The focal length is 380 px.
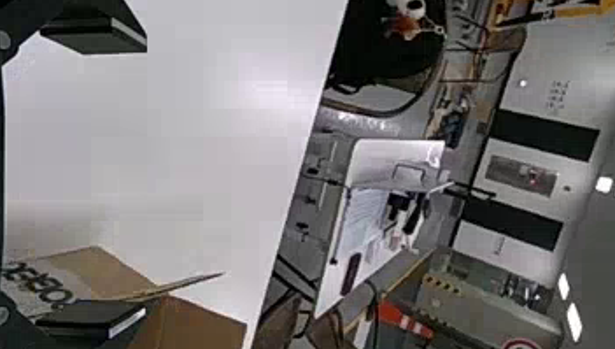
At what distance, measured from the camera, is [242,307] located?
24.01 inches

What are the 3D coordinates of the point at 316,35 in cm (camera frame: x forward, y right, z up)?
(55.2, 1.3, 20.2)

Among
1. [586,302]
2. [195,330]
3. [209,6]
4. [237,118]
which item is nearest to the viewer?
[195,330]

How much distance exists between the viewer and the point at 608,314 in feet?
15.434

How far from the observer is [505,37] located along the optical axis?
12.393 feet

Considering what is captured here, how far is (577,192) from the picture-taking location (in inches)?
311.36

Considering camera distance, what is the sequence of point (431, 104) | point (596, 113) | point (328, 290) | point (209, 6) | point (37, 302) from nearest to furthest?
point (37, 302), point (209, 6), point (328, 290), point (431, 104), point (596, 113)

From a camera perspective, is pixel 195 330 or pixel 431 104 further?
pixel 431 104

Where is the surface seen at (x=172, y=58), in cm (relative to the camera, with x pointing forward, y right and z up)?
(36.9, -12.9, 11.1)

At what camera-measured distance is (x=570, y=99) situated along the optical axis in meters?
7.776

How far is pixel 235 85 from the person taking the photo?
0.447 m

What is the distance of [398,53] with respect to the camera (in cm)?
112.5

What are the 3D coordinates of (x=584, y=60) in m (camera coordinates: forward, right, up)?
(7.526, 5.696, 2.351)

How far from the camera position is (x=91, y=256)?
33.5 cm

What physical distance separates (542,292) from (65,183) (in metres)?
10.083

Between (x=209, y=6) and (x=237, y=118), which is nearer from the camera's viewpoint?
(x=209, y=6)

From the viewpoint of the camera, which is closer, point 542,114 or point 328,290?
point 328,290

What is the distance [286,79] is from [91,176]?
0.277 meters

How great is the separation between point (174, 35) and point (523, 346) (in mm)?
4947

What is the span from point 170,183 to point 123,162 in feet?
0.205

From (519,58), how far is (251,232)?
934.5 centimetres

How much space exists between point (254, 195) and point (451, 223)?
9.657 metres

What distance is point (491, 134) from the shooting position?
343.19 inches
